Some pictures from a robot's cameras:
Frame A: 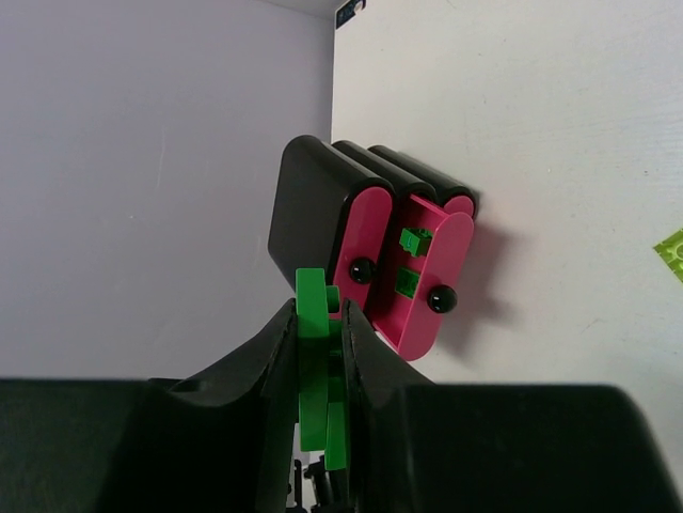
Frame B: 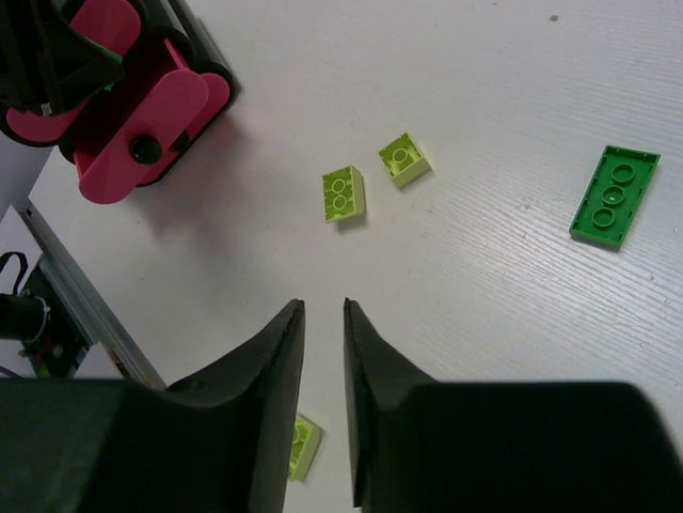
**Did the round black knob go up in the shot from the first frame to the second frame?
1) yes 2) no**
1

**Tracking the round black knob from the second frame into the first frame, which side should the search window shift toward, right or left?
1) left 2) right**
2

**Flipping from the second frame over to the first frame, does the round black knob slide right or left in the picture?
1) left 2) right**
2

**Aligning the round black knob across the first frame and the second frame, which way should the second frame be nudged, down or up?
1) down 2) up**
1

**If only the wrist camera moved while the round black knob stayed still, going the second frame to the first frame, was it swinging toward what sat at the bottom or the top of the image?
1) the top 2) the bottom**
1

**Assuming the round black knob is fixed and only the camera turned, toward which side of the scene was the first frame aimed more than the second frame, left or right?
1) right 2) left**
2

